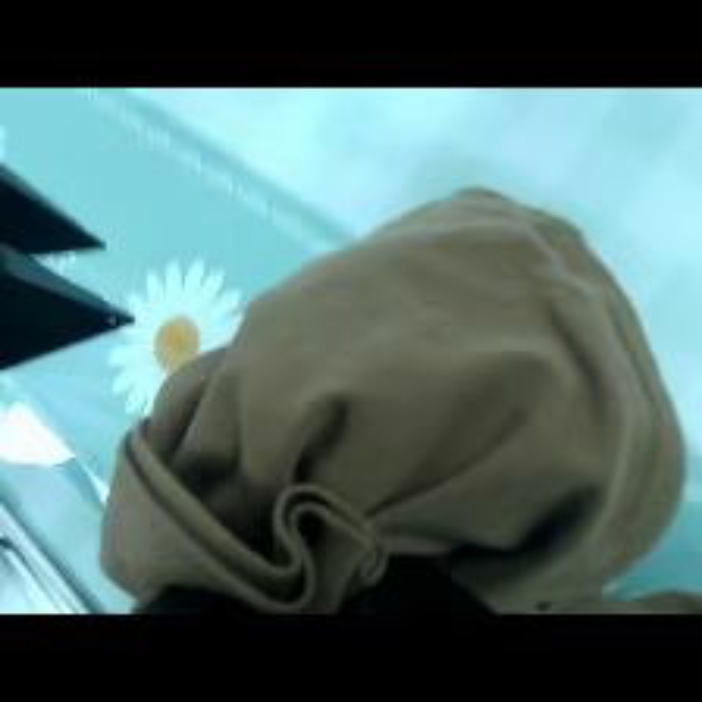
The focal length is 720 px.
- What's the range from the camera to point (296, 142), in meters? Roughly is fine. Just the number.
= 0.49
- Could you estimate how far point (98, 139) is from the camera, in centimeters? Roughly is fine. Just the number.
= 58
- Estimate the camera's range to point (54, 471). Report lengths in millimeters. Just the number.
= 548
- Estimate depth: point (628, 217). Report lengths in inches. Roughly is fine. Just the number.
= 15
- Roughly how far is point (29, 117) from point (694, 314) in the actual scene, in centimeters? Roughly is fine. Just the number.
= 55
